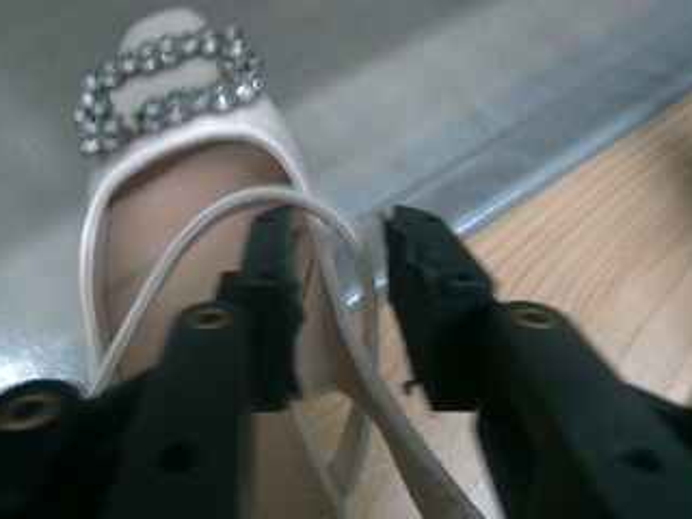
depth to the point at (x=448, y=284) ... 0.083 m
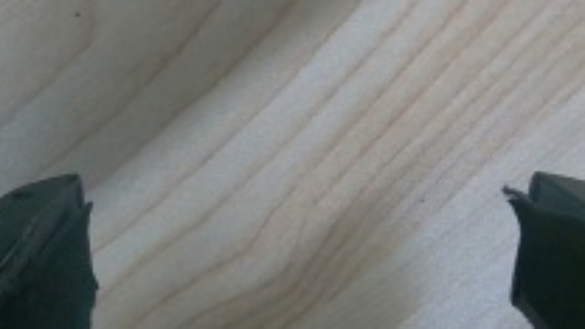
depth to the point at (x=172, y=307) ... 0.120 m
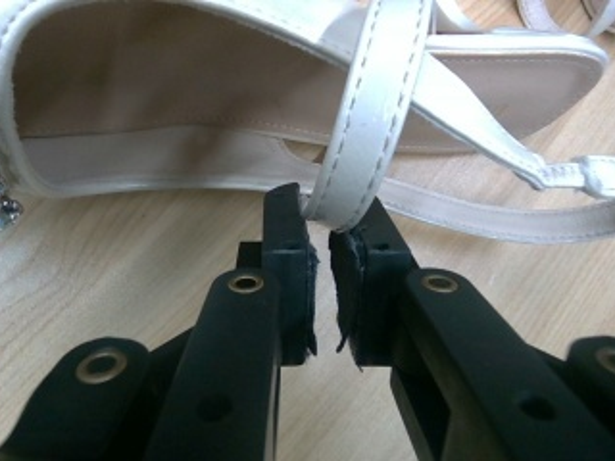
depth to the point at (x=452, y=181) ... 0.161 m
